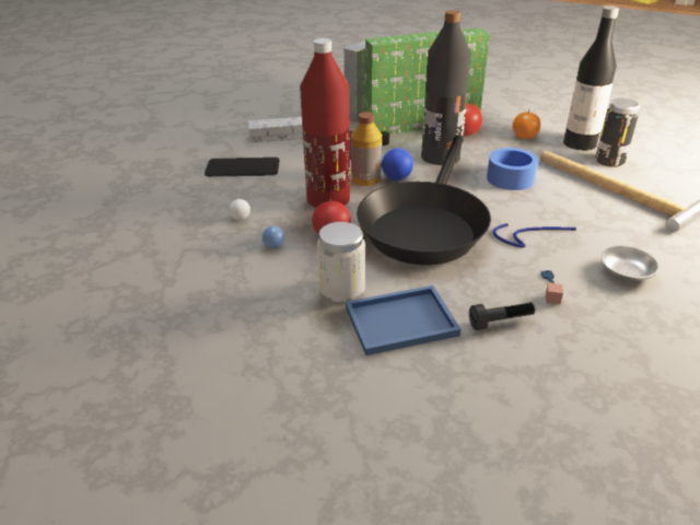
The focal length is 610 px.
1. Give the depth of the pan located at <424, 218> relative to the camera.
Around 45.5 inches.
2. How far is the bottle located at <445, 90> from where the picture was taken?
Around 48.8 inches.
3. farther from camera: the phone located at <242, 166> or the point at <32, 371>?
The phone located at <242, 166>.
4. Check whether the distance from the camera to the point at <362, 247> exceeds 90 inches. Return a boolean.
False
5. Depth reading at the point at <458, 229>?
Around 44.2 inches.
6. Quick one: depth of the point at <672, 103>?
Around 63.5 inches.
